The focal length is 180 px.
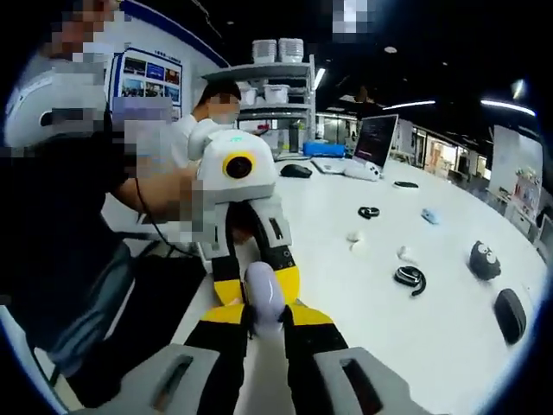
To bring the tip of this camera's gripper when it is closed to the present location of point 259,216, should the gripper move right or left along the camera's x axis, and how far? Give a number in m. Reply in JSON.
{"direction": "left", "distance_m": 0.021}

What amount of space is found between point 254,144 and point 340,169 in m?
0.552

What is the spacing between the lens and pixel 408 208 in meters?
0.332

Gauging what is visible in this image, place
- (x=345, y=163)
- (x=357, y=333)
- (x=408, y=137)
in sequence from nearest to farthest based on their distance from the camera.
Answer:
(x=357, y=333), (x=345, y=163), (x=408, y=137)

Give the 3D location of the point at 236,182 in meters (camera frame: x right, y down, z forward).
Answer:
(-0.030, -0.033, 0.162)

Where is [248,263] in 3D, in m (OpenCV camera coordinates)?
(-0.024, 0.050, 0.201)

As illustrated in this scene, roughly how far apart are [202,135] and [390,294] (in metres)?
0.245

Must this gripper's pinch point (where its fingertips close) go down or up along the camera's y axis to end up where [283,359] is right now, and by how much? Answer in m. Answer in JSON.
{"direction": "down", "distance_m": 0.044}

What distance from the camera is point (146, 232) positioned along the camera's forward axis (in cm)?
43.0

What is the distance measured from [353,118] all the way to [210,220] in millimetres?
6619

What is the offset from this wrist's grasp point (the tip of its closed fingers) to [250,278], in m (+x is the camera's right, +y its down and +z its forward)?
(-0.025, -0.014, -0.006)

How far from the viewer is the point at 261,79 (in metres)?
2.072

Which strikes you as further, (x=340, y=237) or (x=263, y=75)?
(x=263, y=75)

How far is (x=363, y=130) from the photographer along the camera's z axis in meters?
0.765

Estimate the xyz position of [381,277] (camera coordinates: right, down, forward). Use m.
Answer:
(0.123, 0.064, 0.167)

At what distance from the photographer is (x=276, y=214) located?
182mm

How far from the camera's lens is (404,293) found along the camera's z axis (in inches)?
5.50

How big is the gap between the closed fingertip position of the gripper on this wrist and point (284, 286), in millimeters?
8

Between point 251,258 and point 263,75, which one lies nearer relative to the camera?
point 251,258

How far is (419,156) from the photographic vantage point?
3.952 metres

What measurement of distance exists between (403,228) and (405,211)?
9.9cm

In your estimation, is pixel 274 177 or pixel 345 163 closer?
pixel 274 177

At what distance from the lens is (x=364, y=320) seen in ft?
0.407

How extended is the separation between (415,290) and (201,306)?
0.212 metres

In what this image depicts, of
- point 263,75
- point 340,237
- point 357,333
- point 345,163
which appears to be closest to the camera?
point 357,333

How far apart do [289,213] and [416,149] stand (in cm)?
615.1

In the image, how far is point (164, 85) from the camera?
119.9 centimetres
